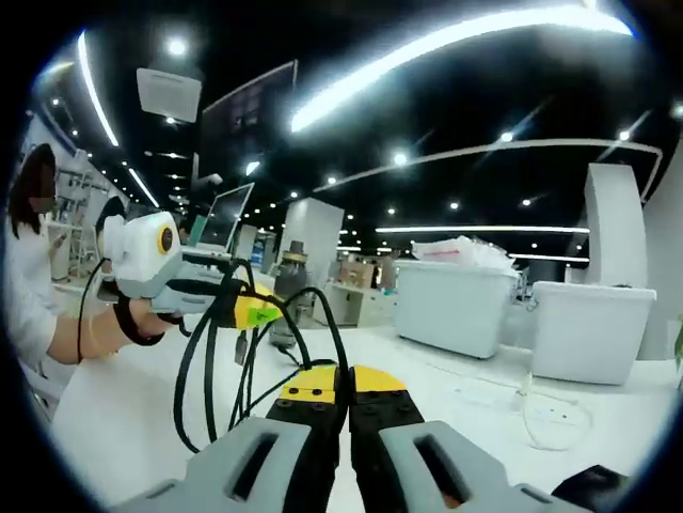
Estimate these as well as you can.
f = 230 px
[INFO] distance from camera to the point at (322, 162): 3966 millimetres
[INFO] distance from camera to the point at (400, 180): 4129 millimetres
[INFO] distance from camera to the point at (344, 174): 4238 millimetres
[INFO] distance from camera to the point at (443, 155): 2727 millimetres
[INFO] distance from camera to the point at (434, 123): 2412 millimetres
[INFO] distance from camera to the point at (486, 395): 318 millimetres
